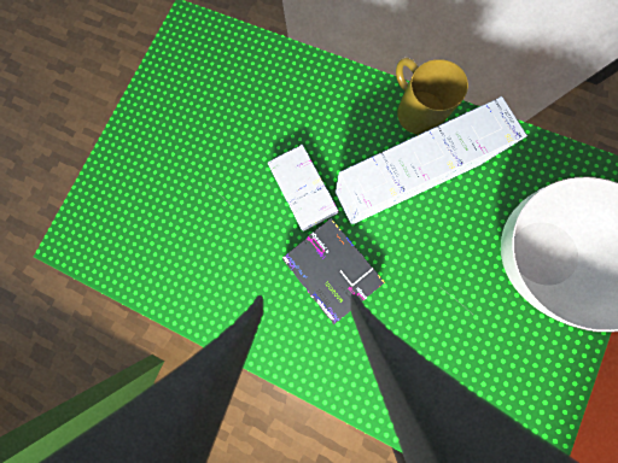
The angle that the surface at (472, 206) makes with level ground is 0 deg.
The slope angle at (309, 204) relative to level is 0 deg.
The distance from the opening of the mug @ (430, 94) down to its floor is 6.0 centimetres.
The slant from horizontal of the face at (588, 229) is 39 deg.
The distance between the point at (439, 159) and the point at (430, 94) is 16.9 centimetres.
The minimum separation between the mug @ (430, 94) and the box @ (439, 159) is 2.2 centimetres.
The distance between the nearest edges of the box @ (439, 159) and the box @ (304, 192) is 1.3 centimetres.
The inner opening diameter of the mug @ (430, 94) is 7.1 centimetres.
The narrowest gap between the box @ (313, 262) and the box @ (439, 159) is 2.2 centimetres.
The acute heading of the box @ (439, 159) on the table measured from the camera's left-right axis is 25 deg.
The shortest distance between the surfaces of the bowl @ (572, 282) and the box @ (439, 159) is 6.5 centimetres.
